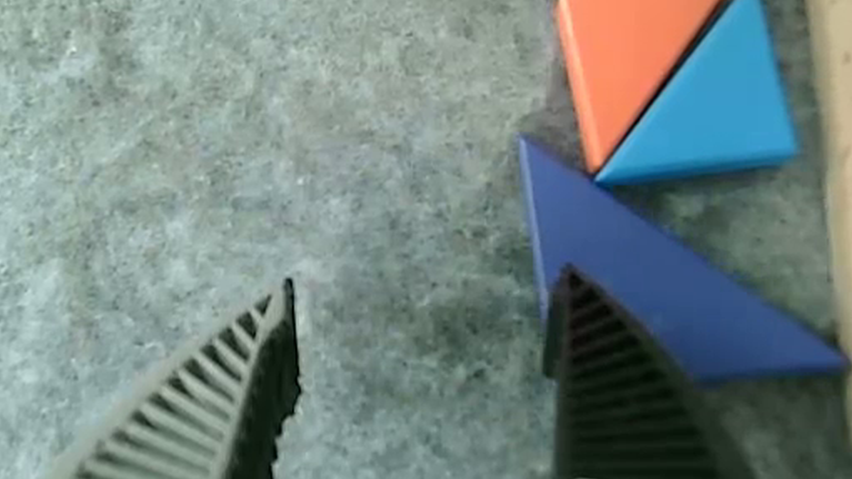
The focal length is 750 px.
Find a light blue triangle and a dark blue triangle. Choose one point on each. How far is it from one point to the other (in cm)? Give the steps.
Light blue triangle: at (719, 117), depth ≈ 13.5 cm
Dark blue triangle: at (719, 331), depth ≈ 12.7 cm
Difference across the image ≈ 3.7 cm
Depth difference = 13.5 − 12.7 = 0.8 cm
Straight-line distance = √(difference across the image² + depth difference²) = √(3.7² + 0.8²) = 3.8 cm
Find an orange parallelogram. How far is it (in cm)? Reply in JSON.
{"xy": [637, 0], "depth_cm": 14.5}
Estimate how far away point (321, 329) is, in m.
0.154
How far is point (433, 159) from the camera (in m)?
0.155
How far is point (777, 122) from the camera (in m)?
0.133
